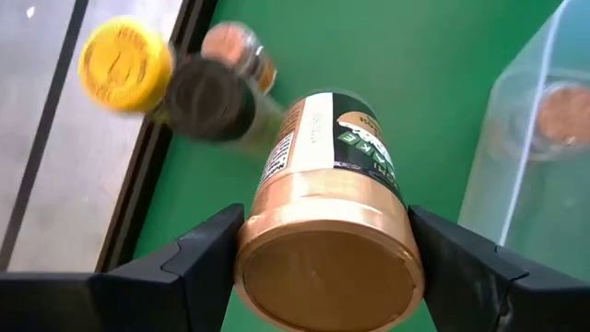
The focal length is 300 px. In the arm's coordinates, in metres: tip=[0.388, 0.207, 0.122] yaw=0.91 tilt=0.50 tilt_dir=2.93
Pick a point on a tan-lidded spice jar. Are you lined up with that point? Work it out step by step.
Tan-lidded spice jar: at (322, 184)
Going straight down, the gripper lands at: (325, 221)
Gap right in the picture ≈ 0.003 m
Gap up in the picture ≈ 0.012 m
Picture right, in the arm's axes = (cos(yaw), sin(yaw)) = (cos(0.91), sin(0.91)) = (0.614, 0.790)
Picture up, in the arm's axes = (-sin(yaw), cos(yaw)) = (-0.790, 0.614)
Move = gap right × picture right + gap up × picture up = 0.003 × (0.614, 0.790) + 0.012 × (-0.790, 0.614) = (-0.008, 0.010) m
Target = tip + move = (0.388, 0.207) + (-0.008, 0.010) = (0.380, 0.217) m
Distance to move = √((-0.008)² + 0.010²) = 0.013 m
Lined up (within 0.02 m)? 0.013 < 0.02, so yes
